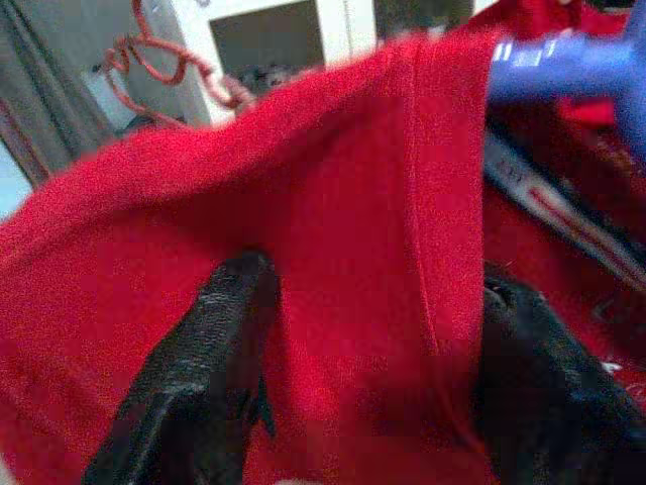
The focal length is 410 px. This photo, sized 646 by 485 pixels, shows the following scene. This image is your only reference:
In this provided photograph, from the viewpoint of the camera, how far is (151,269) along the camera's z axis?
0.336 feet

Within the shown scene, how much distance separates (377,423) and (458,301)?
43 millimetres

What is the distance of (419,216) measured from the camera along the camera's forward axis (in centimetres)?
7.0

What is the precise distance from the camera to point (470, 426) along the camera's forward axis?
8.1 cm

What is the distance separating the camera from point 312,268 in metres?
0.096

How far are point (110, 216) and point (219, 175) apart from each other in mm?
31

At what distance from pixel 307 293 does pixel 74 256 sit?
58 millimetres

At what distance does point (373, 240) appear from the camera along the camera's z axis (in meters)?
0.082

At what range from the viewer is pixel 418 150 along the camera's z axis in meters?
0.066

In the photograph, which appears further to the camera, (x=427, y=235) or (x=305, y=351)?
(x=305, y=351)

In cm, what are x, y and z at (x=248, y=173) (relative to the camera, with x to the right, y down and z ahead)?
(-1.6, -1.4, 8.2)

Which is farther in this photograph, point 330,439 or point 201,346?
point 330,439

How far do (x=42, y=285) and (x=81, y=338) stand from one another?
1.8 centimetres

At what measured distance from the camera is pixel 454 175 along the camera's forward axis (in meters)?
0.066

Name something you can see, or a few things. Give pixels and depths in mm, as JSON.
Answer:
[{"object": "red shirt", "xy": [352, 203], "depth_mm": 83}]

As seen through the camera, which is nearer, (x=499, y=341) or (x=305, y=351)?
(x=499, y=341)

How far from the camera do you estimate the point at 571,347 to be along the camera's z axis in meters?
0.063

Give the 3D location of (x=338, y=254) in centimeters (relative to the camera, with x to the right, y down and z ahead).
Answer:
(0.2, 0.3, 9.1)
